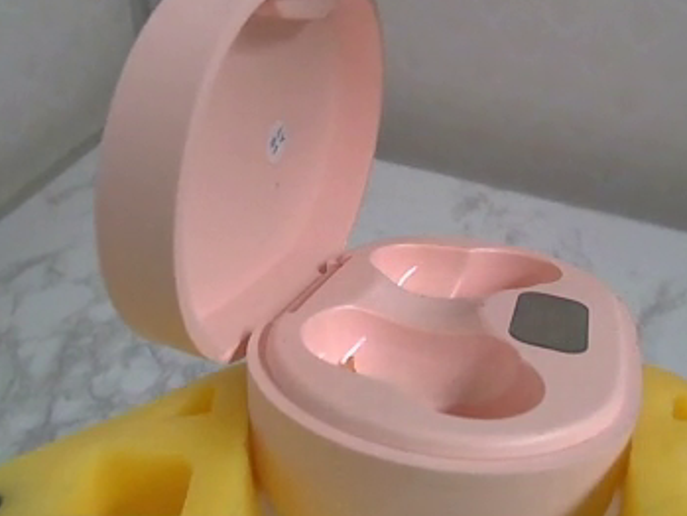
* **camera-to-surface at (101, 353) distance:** 545 mm
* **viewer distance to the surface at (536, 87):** 687 mm
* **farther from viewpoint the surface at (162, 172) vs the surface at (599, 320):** The surface at (599, 320)
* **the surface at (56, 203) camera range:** 673 mm
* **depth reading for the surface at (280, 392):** 70 mm
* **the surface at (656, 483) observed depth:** 62 mm
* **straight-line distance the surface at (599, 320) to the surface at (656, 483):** 26 mm
